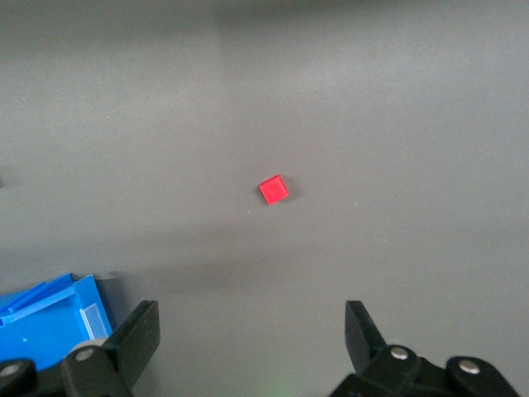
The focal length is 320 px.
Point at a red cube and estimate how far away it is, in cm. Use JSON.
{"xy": [274, 190], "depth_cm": 55.2}
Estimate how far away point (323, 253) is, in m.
0.588
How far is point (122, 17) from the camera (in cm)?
51.6
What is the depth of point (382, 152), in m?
0.544
